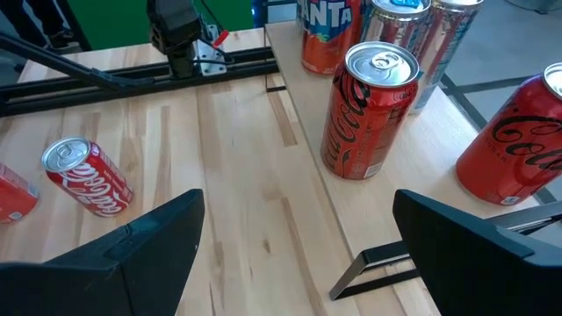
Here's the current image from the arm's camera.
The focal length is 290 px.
<question>From the wrist camera view, how far is the red cola can at (510,161) from the fingertips in centimeters?</question>
<answer>approximately 21.4cm</answer>
<question>From the camera's perspective on the wrist, up or down to point at the orange Fanta can at (332,17)?</question>
<answer>up</answer>
<question>Is the orange Fanta can at (332,17) positioned to the left or right of the gripper in this frame?</question>
<answer>right</answer>
<question>What's the approach distance from the fingertips to the orange Fanta can at (332,17) in centimeters?</question>
<answer>approximately 27.2cm</answer>
